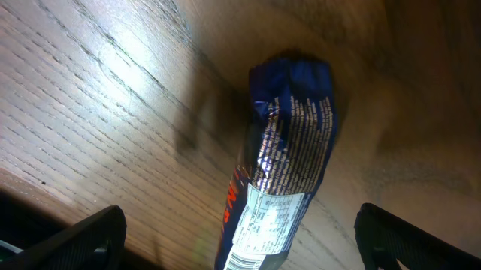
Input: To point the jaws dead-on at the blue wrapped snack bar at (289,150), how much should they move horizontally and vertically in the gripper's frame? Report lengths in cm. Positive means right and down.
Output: [1.8, -3.0]
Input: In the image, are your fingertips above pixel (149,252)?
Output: yes
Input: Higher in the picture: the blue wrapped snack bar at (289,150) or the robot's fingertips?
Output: the blue wrapped snack bar at (289,150)
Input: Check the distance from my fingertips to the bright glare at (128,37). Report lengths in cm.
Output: 8.3
